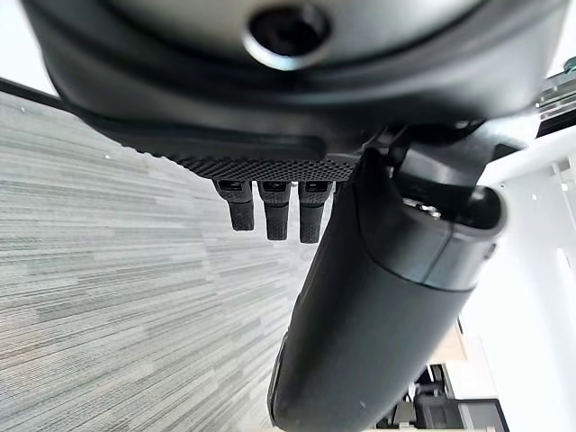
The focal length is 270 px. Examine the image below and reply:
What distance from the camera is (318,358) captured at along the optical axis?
68 mm

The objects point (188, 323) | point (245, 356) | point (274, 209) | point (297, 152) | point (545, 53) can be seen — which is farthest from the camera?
point (245, 356)

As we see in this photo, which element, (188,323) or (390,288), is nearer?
(390,288)

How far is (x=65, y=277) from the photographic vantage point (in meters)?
0.659

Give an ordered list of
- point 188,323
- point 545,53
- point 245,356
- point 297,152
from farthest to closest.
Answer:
point 245,356 > point 188,323 > point 297,152 > point 545,53

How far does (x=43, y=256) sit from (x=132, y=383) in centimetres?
39.2

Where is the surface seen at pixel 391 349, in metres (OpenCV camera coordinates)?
(0.021, 0.028, 0.061)

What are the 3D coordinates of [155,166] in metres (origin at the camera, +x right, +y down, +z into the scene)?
(-0.518, -0.215, 0.976)

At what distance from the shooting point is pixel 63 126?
742 millimetres

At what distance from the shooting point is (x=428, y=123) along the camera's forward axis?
0.052 metres

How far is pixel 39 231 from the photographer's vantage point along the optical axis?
63.8cm

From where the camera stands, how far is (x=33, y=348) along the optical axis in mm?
577

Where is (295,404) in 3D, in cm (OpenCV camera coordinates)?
(-0.1, 4.9, 7.6)

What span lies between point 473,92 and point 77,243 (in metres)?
0.890

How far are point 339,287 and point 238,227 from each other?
117 millimetres

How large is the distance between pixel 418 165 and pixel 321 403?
64 millimetres

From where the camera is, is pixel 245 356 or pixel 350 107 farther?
pixel 245 356

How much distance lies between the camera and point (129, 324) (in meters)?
0.758

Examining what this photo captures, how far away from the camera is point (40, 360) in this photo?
1.910ft

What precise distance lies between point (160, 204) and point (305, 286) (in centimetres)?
100.6

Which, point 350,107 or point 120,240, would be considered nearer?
point 350,107

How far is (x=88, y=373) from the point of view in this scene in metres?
0.651

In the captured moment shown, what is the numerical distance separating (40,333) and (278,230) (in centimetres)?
73.6
